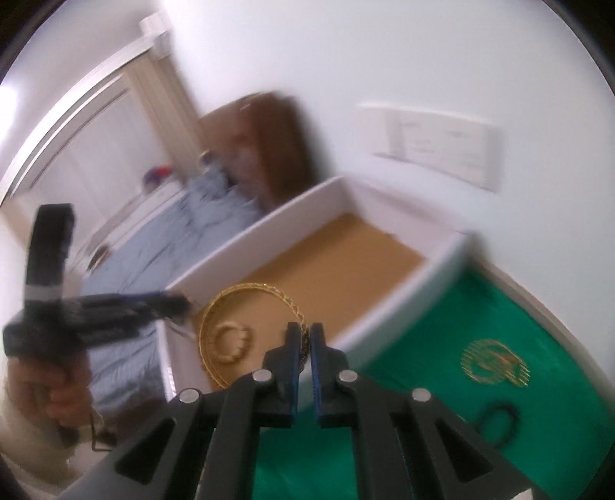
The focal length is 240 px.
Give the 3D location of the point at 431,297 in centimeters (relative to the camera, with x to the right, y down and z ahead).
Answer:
(19.7, 5.0, 32.1)

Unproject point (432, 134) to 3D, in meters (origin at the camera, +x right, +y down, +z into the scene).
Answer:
(0.185, -0.184, 0.262)

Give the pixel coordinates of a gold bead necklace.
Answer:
(496,362)

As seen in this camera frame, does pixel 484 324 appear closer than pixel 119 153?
Yes

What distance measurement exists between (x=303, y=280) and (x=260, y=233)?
128 mm

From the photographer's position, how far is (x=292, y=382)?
83 mm

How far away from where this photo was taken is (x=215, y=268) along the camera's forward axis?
18.01 inches

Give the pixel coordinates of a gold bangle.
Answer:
(231,308)

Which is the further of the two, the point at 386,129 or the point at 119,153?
the point at 119,153

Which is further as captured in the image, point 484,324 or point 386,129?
point 386,129

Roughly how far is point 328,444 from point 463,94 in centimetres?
48.1

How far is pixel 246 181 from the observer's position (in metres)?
0.959

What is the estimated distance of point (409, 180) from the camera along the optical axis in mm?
374

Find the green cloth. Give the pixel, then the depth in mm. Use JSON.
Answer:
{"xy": [442, 385], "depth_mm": 252}

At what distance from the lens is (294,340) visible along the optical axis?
0.108 meters

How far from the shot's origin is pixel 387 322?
0.887 ft

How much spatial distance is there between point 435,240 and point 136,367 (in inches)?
48.99

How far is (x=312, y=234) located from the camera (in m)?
0.541

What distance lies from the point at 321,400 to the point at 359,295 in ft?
1.116

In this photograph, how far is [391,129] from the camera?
1.077ft

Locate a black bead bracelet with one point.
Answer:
[500, 419]
